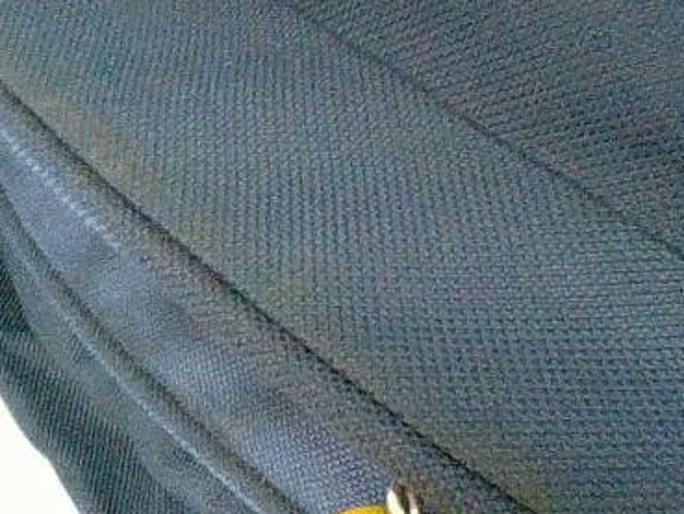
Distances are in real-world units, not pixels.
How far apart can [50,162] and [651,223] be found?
74 millimetres

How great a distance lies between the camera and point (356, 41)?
0.099 meters

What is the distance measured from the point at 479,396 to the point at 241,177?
0.130ft

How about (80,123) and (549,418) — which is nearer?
(549,418)

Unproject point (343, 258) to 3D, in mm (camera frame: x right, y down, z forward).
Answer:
(0, 0, 84)

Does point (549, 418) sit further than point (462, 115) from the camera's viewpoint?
No

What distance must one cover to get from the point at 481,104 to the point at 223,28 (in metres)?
0.037

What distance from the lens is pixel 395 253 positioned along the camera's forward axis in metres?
0.083

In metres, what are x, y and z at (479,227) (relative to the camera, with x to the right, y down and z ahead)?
(0.016, -0.003, 0.082)

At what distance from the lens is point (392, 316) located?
0.079 metres

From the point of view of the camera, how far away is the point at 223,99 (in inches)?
3.79

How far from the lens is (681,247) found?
7.7 cm

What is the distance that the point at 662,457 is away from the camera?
6.6 cm

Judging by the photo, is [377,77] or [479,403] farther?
[377,77]

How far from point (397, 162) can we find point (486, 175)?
0.011m

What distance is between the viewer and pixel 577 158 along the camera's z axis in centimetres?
8.4

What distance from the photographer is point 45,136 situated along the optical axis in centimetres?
9.9

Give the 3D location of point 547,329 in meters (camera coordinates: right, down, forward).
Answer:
(0.022, 0.008, 0.075)

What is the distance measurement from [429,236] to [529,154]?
1.6 centimetres

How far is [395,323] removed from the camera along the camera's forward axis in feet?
0.258
